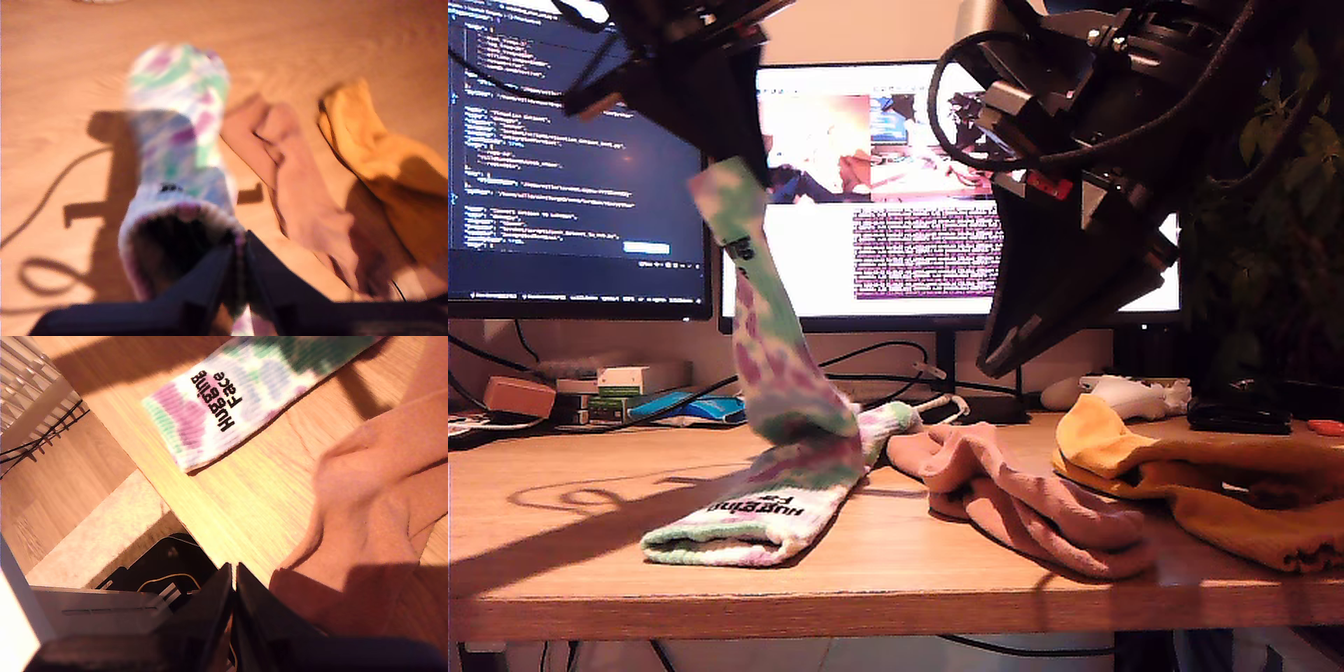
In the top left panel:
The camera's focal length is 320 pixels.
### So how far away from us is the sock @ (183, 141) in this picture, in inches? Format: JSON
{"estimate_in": 11.6}

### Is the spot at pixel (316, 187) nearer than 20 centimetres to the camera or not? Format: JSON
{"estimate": false}

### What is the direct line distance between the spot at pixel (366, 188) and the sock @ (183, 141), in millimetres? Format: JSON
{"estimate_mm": 232}

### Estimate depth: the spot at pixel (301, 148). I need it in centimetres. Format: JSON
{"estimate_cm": 37.1}

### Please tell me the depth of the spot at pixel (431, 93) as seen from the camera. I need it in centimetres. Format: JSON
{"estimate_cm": 44.0}

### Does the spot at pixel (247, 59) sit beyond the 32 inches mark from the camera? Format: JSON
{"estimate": false}

